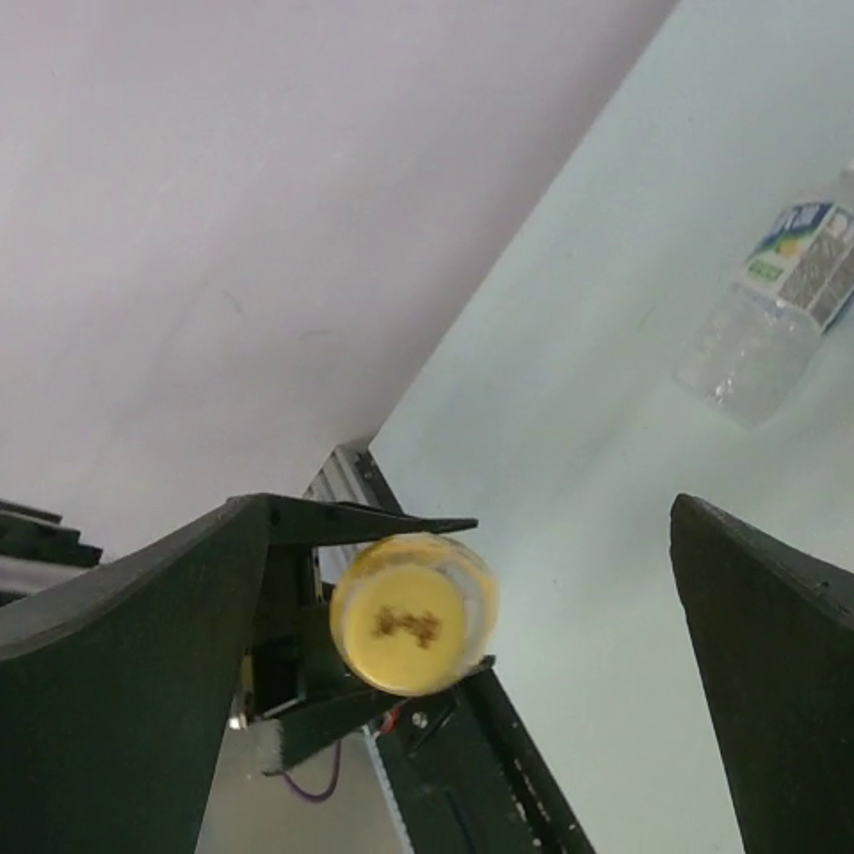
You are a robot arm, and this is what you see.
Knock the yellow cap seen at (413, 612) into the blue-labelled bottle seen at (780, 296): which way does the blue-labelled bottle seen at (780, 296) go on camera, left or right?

right

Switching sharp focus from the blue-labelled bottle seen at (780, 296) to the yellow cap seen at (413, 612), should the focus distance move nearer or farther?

nearer

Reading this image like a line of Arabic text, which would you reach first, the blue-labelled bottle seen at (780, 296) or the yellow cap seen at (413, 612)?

the blue-labelled bottle

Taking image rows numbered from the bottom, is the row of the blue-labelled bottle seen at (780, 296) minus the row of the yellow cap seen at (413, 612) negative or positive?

positive

